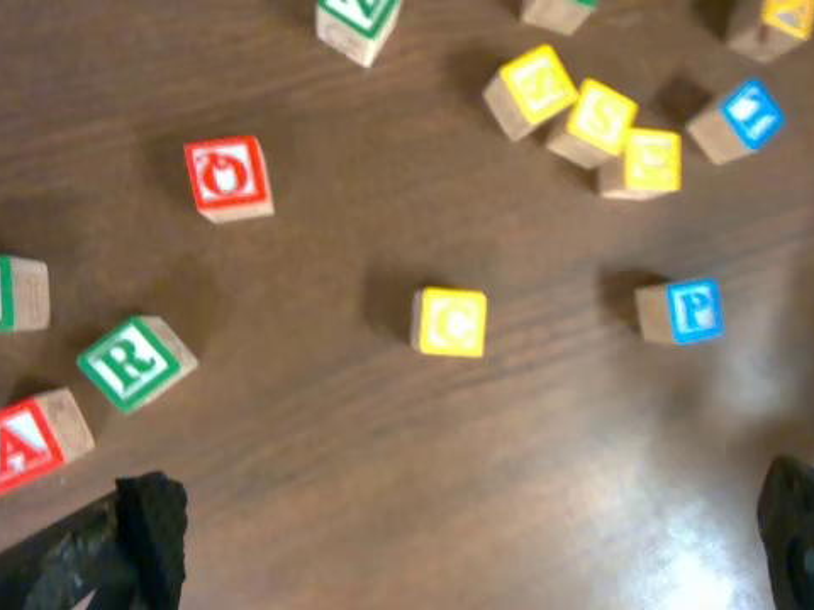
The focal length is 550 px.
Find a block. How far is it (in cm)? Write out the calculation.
Position in the image: (16, 444)
Edges: (11, 405), (43, 476)
Apparent span = √((43 - 11)² + (476 - 405)²) = 78 px
Physical span ≈ 3.2 cm
Distance = focal length × physical span / apparent span = 550 × 3.2 / 78 = 22.6 cm
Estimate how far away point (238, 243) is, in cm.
26.8
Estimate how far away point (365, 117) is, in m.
0.283
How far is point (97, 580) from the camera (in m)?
0.073
